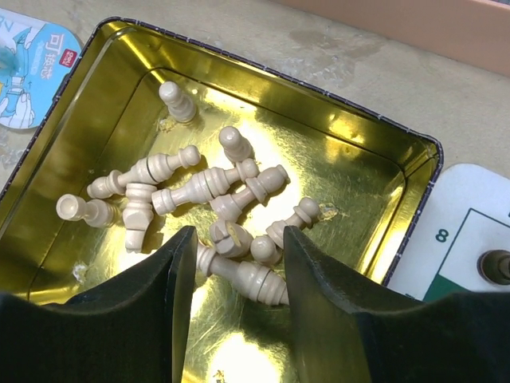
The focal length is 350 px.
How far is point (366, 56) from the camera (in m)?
0.197
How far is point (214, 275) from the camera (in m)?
0.187
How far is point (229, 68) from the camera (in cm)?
16.4
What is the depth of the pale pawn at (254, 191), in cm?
18.4
